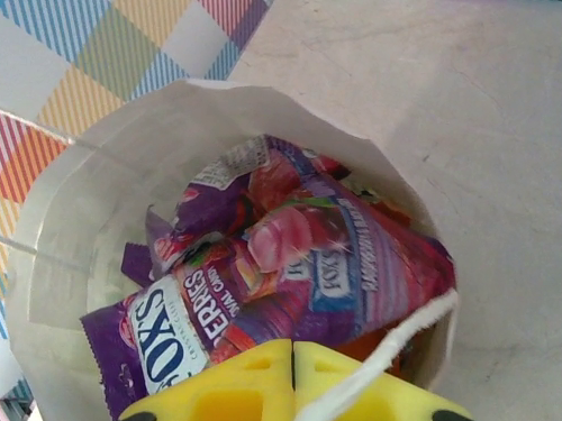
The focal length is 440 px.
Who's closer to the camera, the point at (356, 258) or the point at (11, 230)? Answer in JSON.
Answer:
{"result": "point at (356, 258)"}
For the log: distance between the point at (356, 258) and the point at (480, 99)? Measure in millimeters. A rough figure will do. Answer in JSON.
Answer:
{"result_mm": 329}
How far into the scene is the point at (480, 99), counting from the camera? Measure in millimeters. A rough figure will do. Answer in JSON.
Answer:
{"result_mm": 433}
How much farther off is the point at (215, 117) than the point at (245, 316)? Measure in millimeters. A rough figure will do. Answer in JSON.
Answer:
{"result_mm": 82}
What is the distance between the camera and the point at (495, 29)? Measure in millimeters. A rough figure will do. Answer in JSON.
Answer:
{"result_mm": 451}
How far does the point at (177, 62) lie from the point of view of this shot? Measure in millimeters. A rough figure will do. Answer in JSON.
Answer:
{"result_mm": 620}
